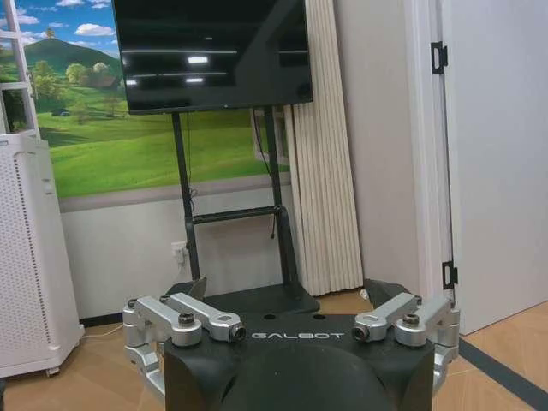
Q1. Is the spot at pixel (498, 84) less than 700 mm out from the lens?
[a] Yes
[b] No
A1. [b] No

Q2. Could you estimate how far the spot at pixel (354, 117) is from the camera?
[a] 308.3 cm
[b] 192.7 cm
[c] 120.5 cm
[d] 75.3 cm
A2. [b] 192.7 cm

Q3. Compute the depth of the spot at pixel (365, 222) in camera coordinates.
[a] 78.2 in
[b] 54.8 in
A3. [a] 78.2 in

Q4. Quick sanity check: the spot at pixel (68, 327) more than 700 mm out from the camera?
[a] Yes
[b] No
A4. [a] Yes

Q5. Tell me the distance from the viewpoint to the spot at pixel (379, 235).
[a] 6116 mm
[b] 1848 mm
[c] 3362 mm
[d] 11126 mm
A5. [b] 1848 mm

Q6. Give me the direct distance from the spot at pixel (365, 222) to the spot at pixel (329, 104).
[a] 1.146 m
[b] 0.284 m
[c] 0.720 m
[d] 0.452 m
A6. [c] 0.720 m

